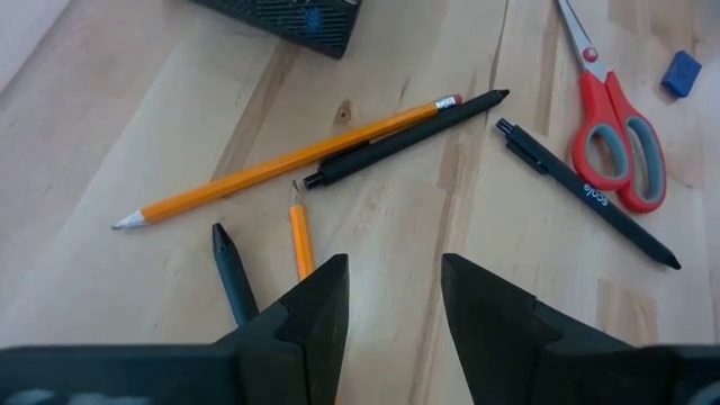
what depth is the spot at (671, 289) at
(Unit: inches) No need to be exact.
9in
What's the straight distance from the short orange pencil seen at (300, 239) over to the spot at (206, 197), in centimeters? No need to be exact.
5cm
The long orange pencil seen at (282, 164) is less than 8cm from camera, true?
no
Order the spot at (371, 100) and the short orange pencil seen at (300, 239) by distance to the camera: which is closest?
the short orange pencil seen at (300, 239)
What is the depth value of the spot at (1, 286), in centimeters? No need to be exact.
13cm
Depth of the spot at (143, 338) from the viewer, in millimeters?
141mm
